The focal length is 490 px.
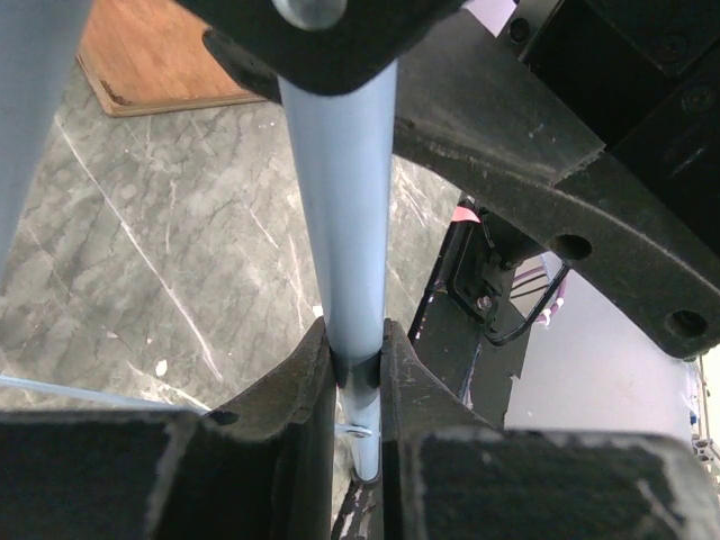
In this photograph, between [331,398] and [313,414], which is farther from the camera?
[331,398]

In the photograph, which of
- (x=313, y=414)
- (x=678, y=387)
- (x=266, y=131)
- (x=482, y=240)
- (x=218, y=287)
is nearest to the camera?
(x=313, y=414)

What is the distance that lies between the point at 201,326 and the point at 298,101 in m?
0.241

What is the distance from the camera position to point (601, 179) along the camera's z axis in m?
0.099

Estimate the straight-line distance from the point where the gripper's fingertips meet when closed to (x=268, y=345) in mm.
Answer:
159

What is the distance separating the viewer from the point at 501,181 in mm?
93

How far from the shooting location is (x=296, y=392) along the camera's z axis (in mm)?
89

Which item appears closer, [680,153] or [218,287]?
[680,153]

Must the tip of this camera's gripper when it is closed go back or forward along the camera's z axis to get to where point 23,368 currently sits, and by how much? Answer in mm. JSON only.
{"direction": "forward", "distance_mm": 68}

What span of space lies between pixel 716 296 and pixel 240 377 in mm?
235

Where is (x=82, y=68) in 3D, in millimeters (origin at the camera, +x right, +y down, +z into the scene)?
(-154, -112, 276)

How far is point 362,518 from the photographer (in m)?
0.296

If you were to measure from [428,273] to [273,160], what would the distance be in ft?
0.515

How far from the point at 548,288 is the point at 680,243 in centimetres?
41.1

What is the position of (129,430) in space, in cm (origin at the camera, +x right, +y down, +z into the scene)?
(-1.6, 1.1, 3.4)

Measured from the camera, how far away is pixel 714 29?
0.092 m

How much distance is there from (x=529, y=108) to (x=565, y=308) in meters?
0.484

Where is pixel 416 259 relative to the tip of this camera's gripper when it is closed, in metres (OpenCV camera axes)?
(0.047, -0.027, 0.257)

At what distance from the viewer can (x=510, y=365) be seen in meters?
0.433

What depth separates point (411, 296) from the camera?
0.388 meters

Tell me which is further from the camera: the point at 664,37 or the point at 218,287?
the point at 218,287

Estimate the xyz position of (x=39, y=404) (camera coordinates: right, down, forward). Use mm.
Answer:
(-140, 59, 217)

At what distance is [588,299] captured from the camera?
0.585m

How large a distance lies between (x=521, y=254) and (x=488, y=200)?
37.4 centimetres

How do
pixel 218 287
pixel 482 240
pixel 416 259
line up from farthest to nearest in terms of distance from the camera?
pixel 482 240 → pixel 416 259 → pixel 218 287

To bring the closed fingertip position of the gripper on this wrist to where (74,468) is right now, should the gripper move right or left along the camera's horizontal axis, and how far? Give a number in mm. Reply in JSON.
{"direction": "left", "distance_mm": 20}

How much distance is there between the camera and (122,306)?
9.89 inches
